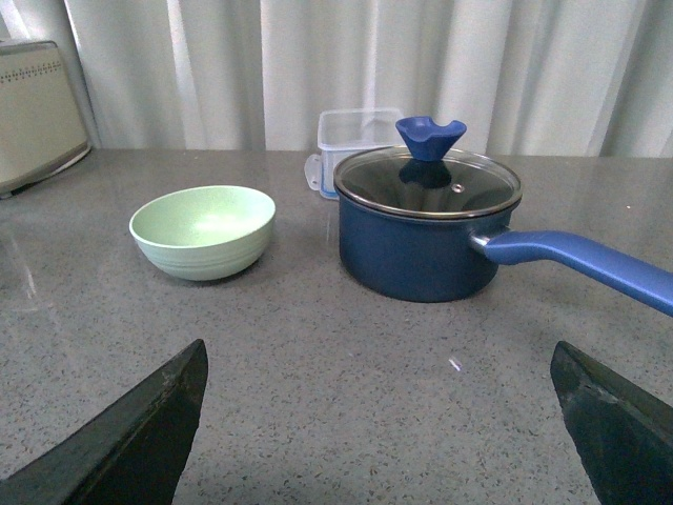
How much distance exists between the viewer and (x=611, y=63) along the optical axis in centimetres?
65.5

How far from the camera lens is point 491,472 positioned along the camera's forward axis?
23.6 centimetres

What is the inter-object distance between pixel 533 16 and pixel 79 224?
711mm

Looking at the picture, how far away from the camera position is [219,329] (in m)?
0.34

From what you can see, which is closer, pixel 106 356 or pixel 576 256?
pixel 576 256

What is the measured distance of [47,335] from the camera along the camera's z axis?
33.7 centimetres

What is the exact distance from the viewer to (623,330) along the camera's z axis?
1.114 ft

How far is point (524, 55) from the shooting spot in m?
0.67

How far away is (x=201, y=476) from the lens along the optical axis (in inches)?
9.28

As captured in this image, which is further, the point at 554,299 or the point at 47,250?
the point at 47,250

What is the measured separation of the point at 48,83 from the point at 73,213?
24.9cm

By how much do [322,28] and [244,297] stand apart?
498 mm

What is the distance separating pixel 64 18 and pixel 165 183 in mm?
324

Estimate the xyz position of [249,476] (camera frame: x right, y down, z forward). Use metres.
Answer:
(-0.049, 0.124, 0.235)

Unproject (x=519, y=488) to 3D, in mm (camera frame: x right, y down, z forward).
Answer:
(101, 127, 228)

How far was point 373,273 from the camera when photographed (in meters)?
0.37

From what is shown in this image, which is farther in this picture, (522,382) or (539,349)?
(539,349)

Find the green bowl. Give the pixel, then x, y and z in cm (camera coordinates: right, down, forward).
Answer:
(204,231), at (-14.4, -2.8, 45.5)
